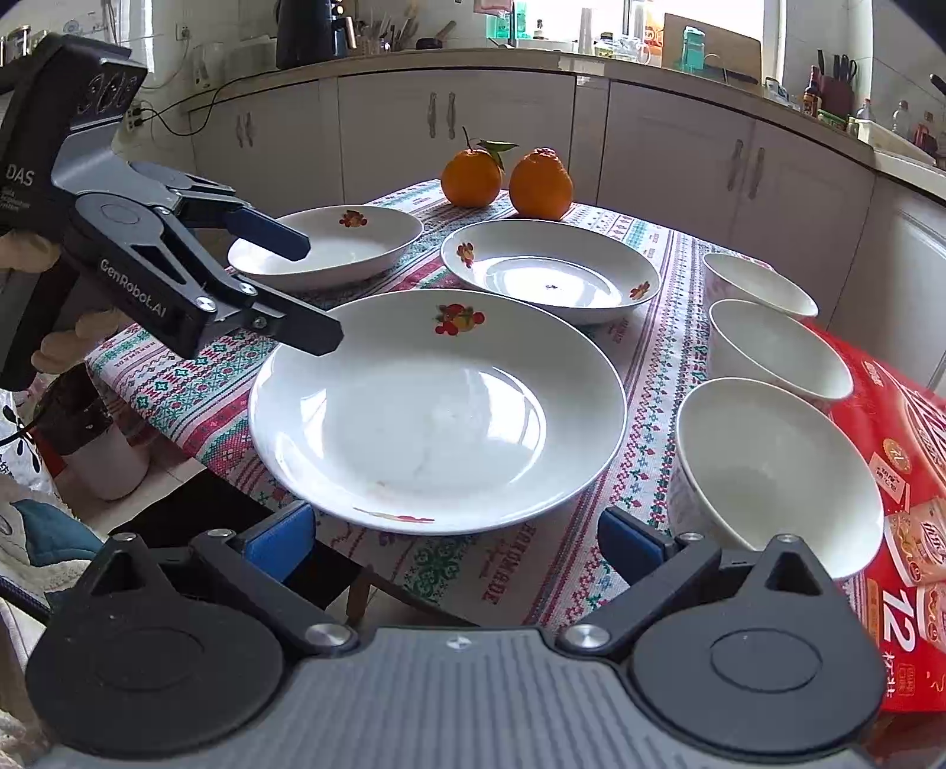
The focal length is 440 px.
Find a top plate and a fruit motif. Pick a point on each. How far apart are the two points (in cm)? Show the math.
Top plate: pixel (353, 241), depth ≈ 43.6 cm
Fruit motif: pixel (454, 319), depth ≈ 27.9 cm
Difference in the image plane ≈ 16.1 cm
Depth difference = 43.6 − 27.9 = 15.7 cm
Distance = √(difference in the image plane² + depth difference²) = √(16.1² + 15.7²) = 22.5 cm
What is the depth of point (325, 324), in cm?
17.1
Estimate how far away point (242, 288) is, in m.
0.14
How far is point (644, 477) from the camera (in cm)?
20.9
